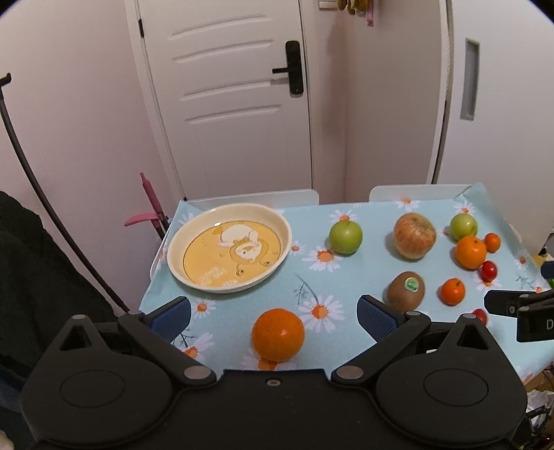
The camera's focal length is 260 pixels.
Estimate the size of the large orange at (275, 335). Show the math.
Physical size ≈ 5.9 cm
Opposite edges: (255, 321), (299, 351)
Size in pixels = √((299 - 255)² + (351 - 321)²) = 53 px
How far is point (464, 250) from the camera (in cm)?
33.1
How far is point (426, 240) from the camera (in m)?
0.33
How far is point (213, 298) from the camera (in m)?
0.36
